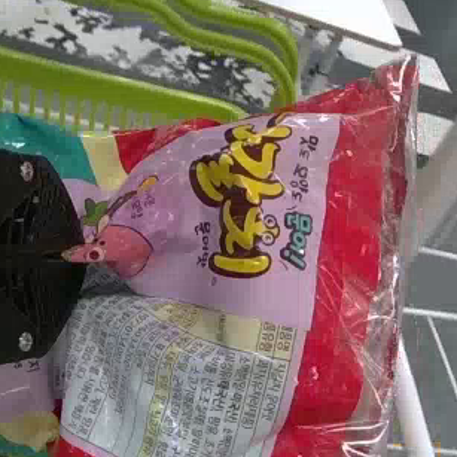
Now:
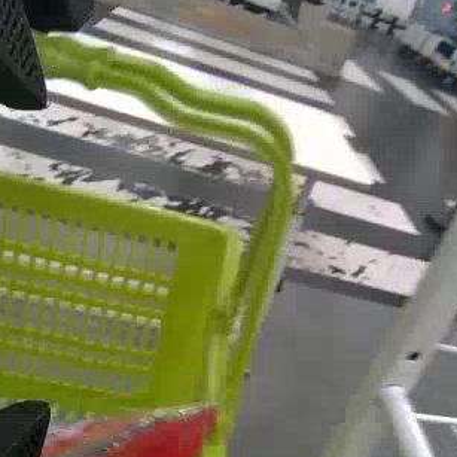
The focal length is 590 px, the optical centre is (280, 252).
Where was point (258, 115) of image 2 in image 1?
[263, 31]
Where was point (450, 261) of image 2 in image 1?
[432, 182]
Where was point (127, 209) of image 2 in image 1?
[145, 95]
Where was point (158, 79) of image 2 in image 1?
out of view
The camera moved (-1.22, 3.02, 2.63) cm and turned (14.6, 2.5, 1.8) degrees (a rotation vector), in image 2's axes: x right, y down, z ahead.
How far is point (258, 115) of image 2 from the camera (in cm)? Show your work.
Same point in image 1: (263, 31)
Lens distortion: small
With the camera's turn undone = (263, 31) rotated by (-14.6, -2.5, -1.8) degrees = (235, 191)
Shift in y = 191 - 115 = 76 px
Pixels from centre = 191 - 252 = -61 px
Depth = (focal length * move down - pixels from centre * move ahead) / shift = (590 * 3.02 - (-61) * 2.63) / 76 = (1781.8 - (-160.43)) / 76 = 1942.23 / 76 = 25.6 cm
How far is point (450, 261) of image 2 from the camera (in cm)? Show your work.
Same point in image 1: (432, 182)
Lens distortion: small
With the camera's turn undone = (432, 182) rotated by (-14.6, -2.5, -1.8) degrees = (405, 329)
Shift in y = 329 - 261 = 68 px
Pixels from centre = 329 - 252 = 77 px
Depth = (focal length * move down - pixels from centre * move ahead) / shift = (590 * 3.02 - 77 * 2.63) / 68 = (1781.8 - 202.51) / 68 = 1579.29 / 68 = 23.2 cm
